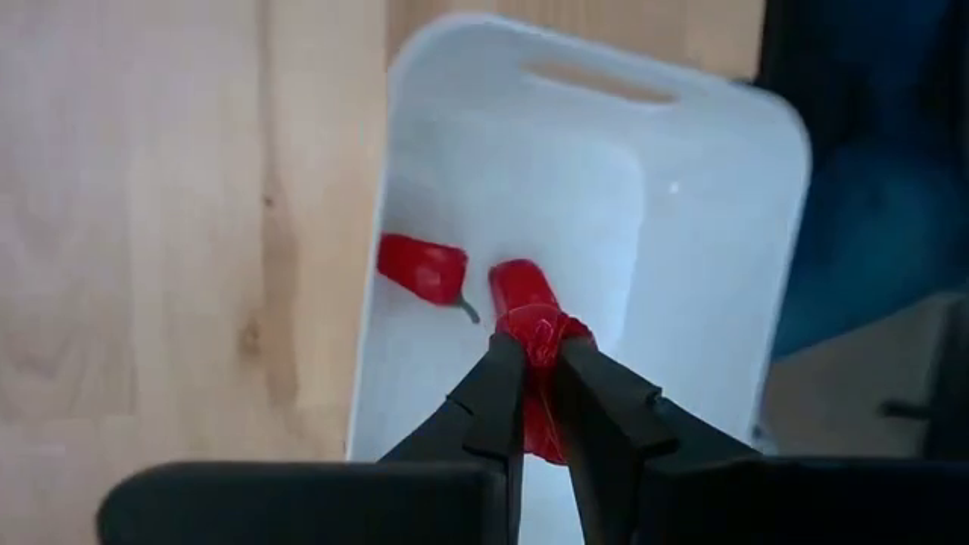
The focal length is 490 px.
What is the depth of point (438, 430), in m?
0.06
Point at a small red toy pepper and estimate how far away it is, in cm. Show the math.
Pixel: (426, 265)
Endpoints: (422, 297), (445, 246)
Size in the image = √((445 - 422)² + (297 - 246)²) = 56 px
Real size ≈ 2.4 cm
Depth = focal length × real size / size in the image = 490 × 2.4 / 56 = 21.0 cm
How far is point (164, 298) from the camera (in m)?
0.19
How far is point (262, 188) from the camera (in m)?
0.20
